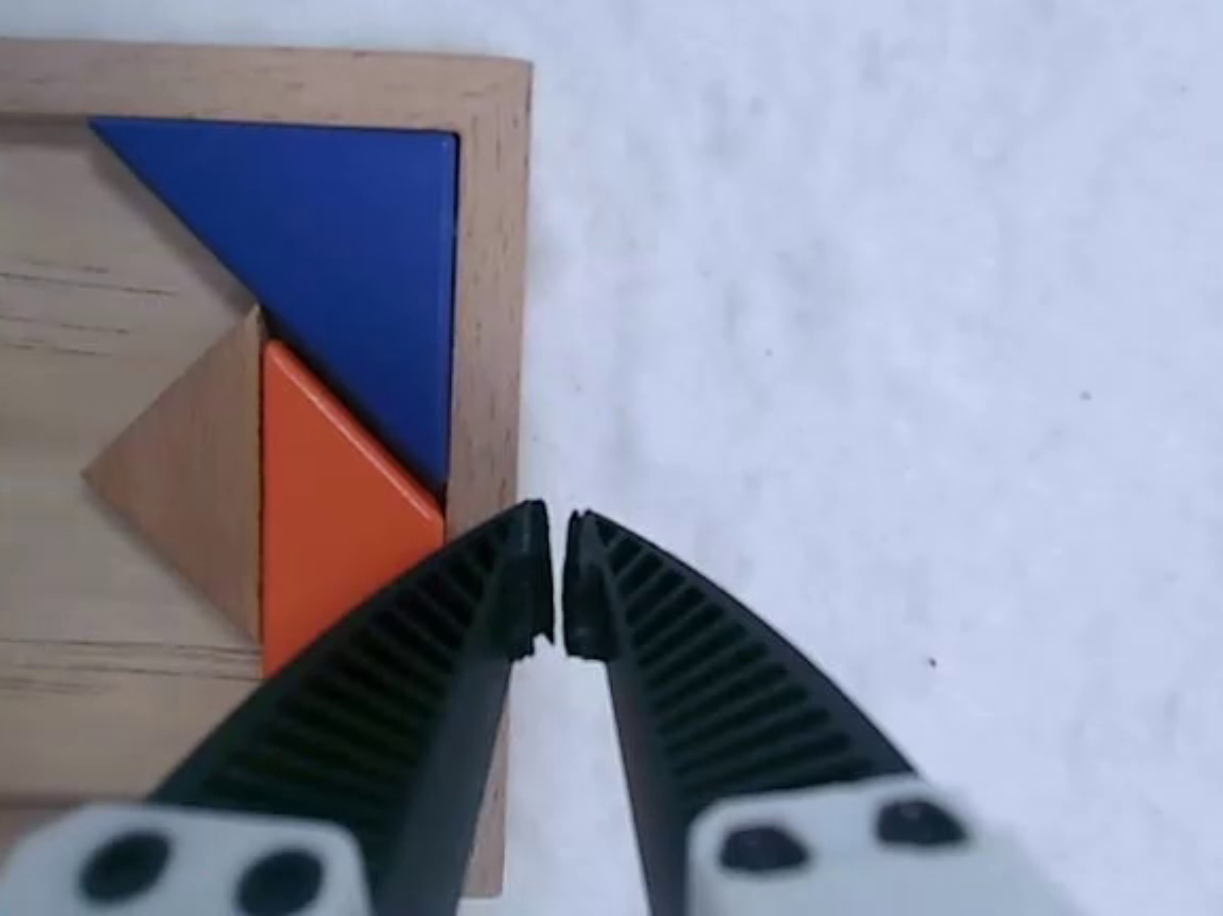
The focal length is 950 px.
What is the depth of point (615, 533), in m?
0.124
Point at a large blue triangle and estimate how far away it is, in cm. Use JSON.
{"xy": [323, 238], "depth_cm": 12.9}
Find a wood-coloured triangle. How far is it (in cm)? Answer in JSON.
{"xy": [185, 461], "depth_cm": 13.2}
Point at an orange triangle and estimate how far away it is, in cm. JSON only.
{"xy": [333, 526], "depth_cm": 13.3}
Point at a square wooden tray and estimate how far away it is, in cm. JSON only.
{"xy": [492, 219], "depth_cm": 13.0}
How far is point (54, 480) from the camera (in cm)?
14.1
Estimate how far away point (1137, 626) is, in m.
0.150
